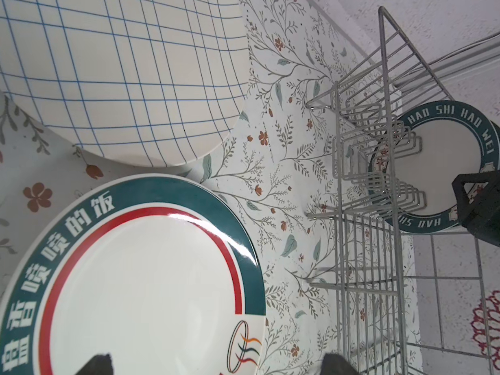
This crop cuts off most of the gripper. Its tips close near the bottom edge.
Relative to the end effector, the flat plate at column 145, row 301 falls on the left.
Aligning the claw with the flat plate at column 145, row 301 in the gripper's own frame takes 2.3in to the left and 2.5in down.
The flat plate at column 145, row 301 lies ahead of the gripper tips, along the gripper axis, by 3.8in.
